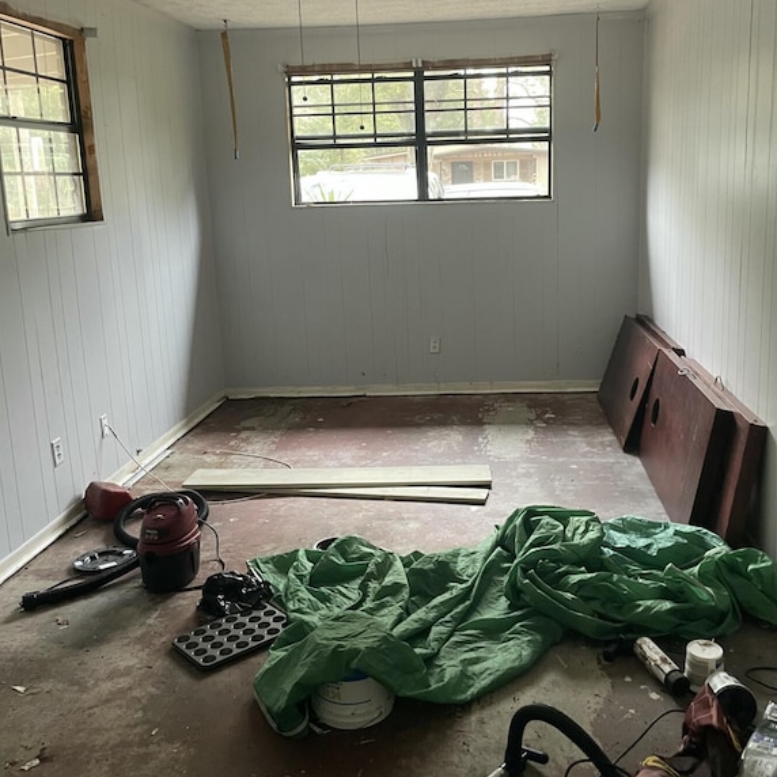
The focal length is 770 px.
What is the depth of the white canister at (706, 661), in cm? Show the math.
Edges: (695, 639), (695, 690)
Real span ≈ 15.9 cm
Apparent span = 690 - 639 = 51 px
Distance = focal length · real span / apparent span = 770 · 15.9 / 51 = 240.1 cm
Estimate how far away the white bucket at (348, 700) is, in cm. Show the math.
Edges: (311, 703), (394, 703)
Real span ≈ 24.5 cm
Apparent span = 394 - 311 = 83 px
Distance = focal length · real span / apparent span = 770 · 24.5 / 83 = 227.3 cm
